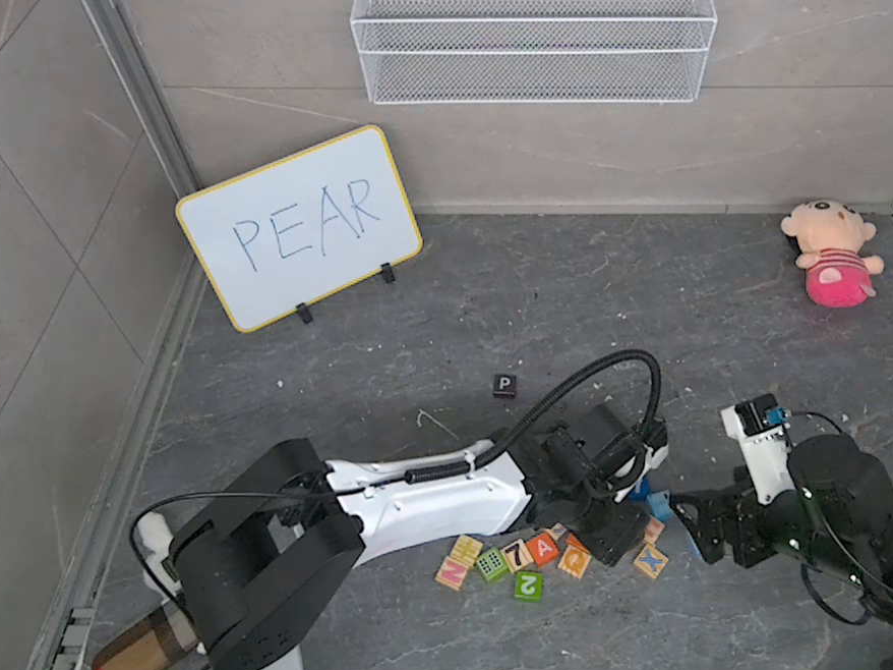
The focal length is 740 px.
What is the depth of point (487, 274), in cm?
115.7
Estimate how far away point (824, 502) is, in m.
0.58
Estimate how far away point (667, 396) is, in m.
1.02
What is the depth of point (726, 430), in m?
0.70
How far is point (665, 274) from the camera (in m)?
1.16
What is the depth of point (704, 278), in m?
1.15
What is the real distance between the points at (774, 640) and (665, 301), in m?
0.47
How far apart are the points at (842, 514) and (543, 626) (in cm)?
39.8
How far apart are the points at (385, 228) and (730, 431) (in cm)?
61.0
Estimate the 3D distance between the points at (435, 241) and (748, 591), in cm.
67.0
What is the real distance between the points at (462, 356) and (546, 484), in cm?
44.9
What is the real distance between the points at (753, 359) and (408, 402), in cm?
48.9
